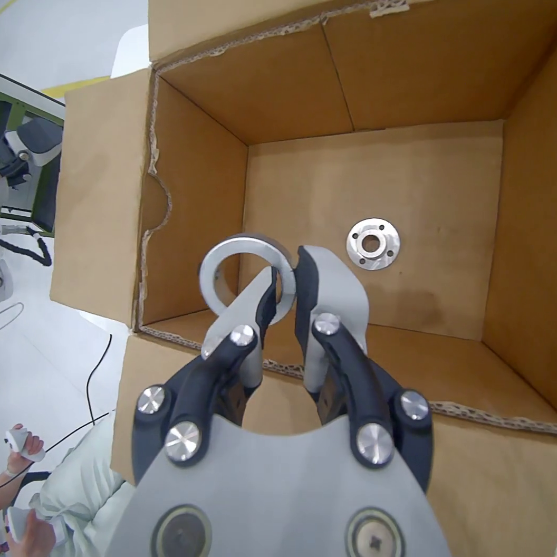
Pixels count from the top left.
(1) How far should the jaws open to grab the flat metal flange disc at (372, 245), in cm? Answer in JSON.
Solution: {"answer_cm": 5.9}
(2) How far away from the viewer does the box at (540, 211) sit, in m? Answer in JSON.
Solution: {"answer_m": 0.157}
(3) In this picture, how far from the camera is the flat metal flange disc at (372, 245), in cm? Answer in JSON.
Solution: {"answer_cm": 28.1}
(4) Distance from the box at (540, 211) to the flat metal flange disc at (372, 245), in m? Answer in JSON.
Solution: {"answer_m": 0.148}
